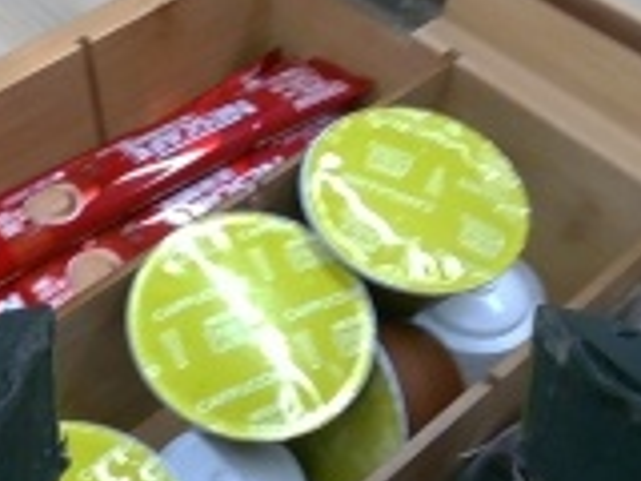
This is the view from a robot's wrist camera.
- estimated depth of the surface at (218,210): 7.8in
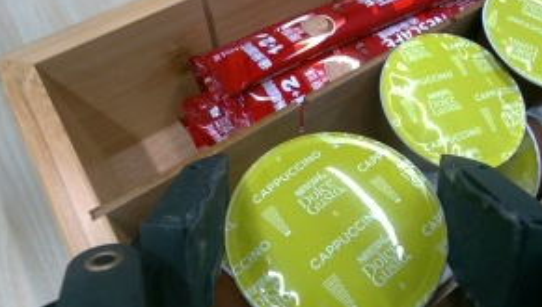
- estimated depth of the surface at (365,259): 3.2in
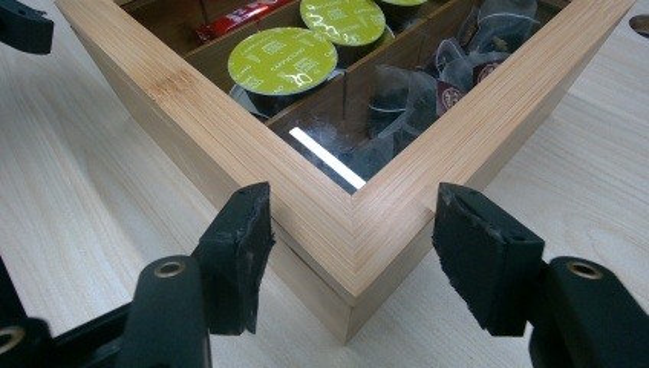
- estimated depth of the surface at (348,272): 3.8in
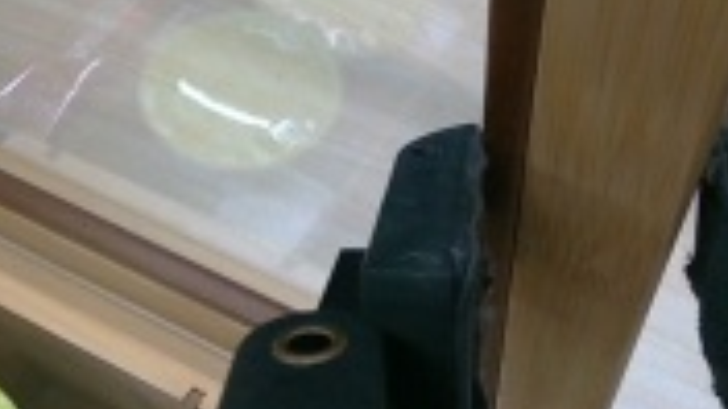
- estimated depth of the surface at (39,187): 8.5in
